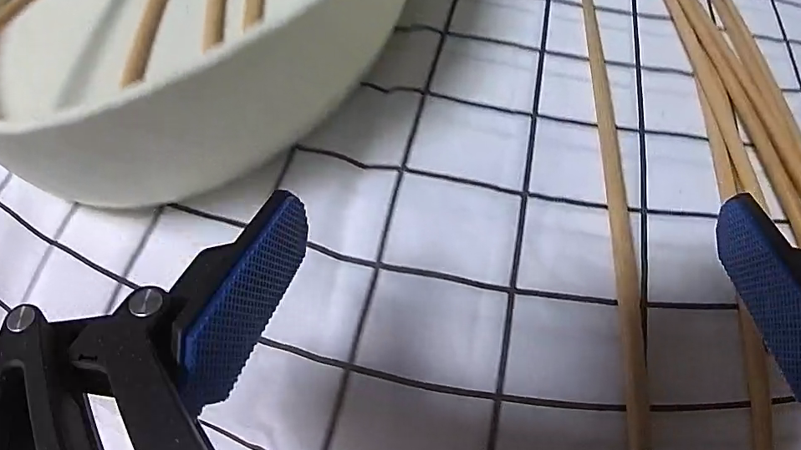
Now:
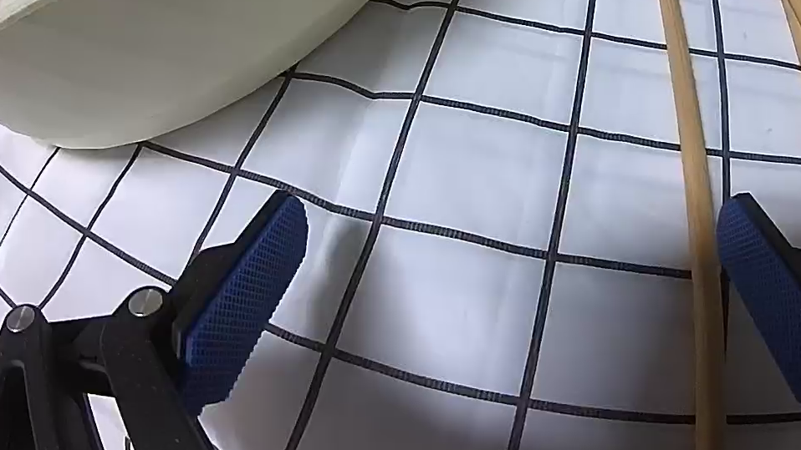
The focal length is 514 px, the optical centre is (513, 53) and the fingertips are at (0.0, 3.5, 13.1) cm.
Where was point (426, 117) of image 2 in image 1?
[410, 185]
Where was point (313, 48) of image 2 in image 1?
[313, 126]
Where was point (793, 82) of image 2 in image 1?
[701, 151]
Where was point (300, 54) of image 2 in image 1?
[303, 132]
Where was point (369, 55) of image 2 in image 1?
[358, 132]
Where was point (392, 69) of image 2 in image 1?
[379, 144]
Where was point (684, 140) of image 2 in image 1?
[610, 201]
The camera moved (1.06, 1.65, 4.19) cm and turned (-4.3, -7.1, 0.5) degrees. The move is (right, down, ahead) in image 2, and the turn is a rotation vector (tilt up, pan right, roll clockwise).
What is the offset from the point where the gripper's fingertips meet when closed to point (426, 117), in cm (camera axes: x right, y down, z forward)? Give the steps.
In image 1: (410, 185)
Lens distortion: too large to triangulate
Depth ≈ 14.8 cm
Right of the camera = (x - centre x) * depth / focal length = (426 - 513) * 14.8 / 514 = -2.5 cm
Down from the camera = (y - centre y) * depth / focal length = (117 - 53) * 14.8 / 514 = 1.8 cm
Offset = (right, down, depth) - fingertips = (-2.5, 1.8, 14.8) - (0.0, 3.5, 13.1) = (-2.5, -1.7, 1.7) cm
Would the fingertips close on that exact spot? no
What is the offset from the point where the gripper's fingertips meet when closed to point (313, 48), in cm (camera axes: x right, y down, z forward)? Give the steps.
In image 1: (313, 126)
Lens distortion: small
With the camera's turn undone = (313, 126) rotated by (4.3, 7.1, -0.5) degrees = (385, 86)
Disparity in x = 385 - 313 = 72 px
Pixels from centre = 385 - 513 = -128 px
Depth = (focal length * move right - pixels from centre * move ahead) / disparity = (514 * 1.06 - (-128) * 4.19) / 72 = (544.84 - (-536.32)) / 72 = 1081.16 / 72 = 15.0 cm
Right of the camera ≈ -6.2 cm
Down from the camera ≈ -0.2 cm
Offset = (right, down, depth) - fingertips = (-6.2, -0.2, 15.0) - (0.0, 3.5, 13.1) = (-6.2, -3.7, 1.9) cm
Would the fingertips close on that exact spot? no
